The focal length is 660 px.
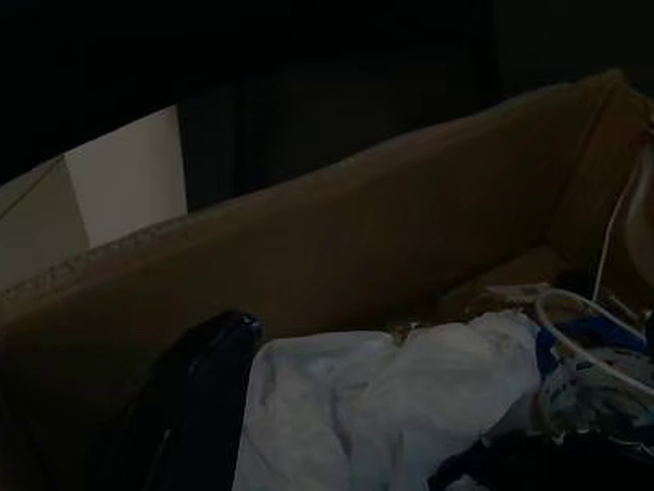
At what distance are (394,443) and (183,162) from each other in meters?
0.442

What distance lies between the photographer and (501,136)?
0.434 m

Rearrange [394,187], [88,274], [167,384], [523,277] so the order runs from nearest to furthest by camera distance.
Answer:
[167,384] → [88,274] → [394,187] → [523,277]

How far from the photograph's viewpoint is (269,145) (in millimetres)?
819

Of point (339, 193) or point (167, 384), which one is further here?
point (339, 193)

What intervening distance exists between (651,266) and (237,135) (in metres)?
0.502

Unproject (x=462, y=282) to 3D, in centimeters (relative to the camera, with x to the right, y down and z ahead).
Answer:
(11.2, 3.1, 53.8)

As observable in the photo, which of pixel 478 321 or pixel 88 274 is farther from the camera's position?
pixel 478 321

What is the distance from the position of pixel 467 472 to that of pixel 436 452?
2.0 cm

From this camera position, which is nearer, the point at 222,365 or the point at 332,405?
the point at 222,365

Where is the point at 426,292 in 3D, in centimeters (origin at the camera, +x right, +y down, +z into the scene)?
(7.8, 3.7, 51.0)

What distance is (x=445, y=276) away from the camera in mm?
515

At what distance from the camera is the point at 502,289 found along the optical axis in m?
0.518

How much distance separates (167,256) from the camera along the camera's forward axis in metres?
0.324

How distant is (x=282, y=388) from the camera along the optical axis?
0.380 meters

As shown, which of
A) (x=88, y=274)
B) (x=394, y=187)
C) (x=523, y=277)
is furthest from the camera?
(x=523, y=277)

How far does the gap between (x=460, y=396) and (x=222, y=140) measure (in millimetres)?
498

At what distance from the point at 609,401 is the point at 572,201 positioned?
9.10 inches

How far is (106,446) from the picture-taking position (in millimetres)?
75

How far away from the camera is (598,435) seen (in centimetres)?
33.1

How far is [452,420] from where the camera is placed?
0.366 meters

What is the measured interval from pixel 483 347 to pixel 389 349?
0.199ft

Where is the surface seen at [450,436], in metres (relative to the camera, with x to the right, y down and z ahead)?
(0.069, 0.106, 0.361)
